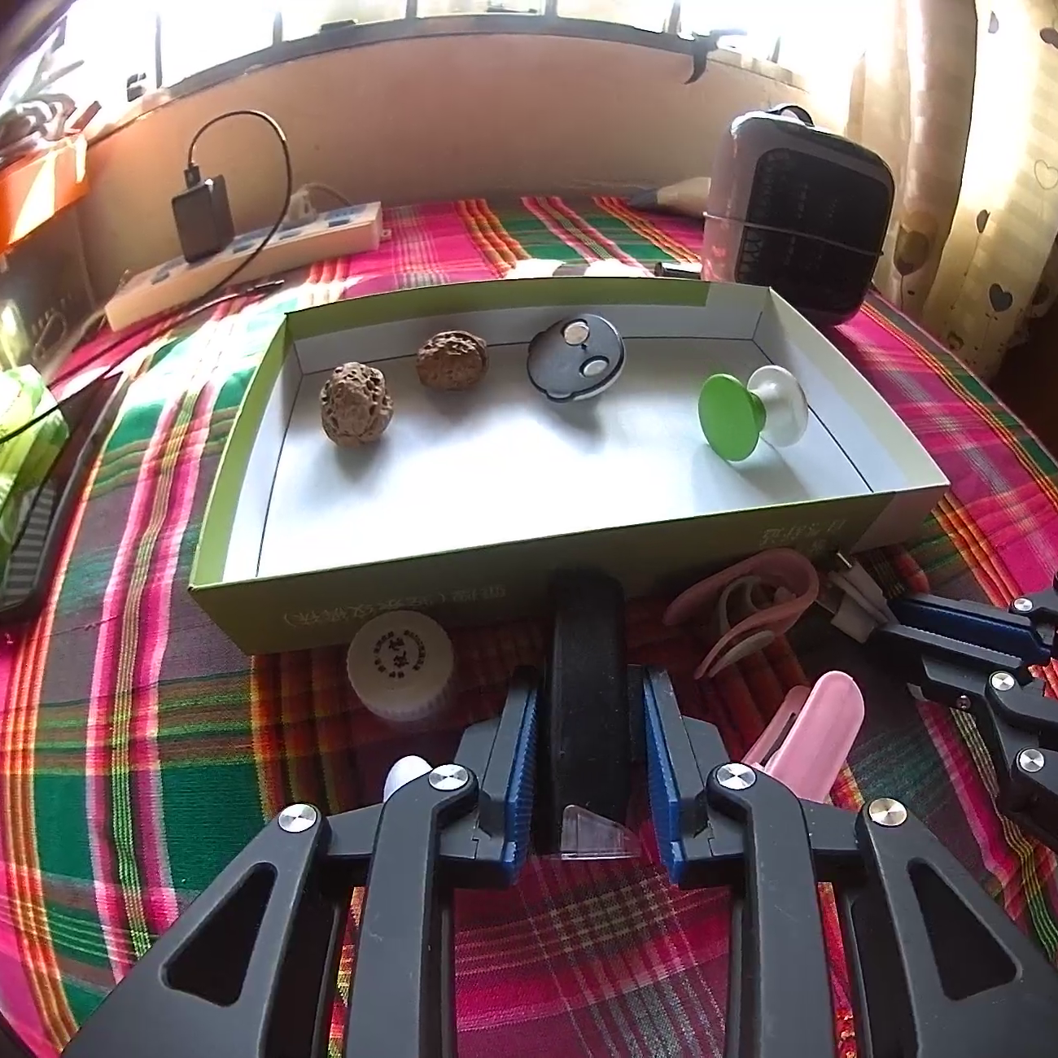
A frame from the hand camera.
### In pixel coordinates with the origin at the top-left and y increasing downward, which has the smaller y value: the white round cap near 400,664 or the green-and-white spool?
[A] the green-and-white spool [B] the white round cap
A

### Reading the picture like a line of English text, which of the green-and-white spool or the round dark disc would you reach first?
[A] the green-and-white spool [B] the round dark disc
B

### Would it be a mistake to describe the white round cap near 400,664 as being to the left of the green-and-white spool in this photo?
[A] no [B] yes
A

### With y growing downward, would a filter keeping objects whose y is greater than the y of the white round cap near 400,664 keep the green-and-white spool?
[A] yes [B] no
B

### With x increasing toward the image's left edge, which of the white round cap near 400,664 or the round dark disc has the smaller x?
[A] the white round cap [B] the round dark disc
B

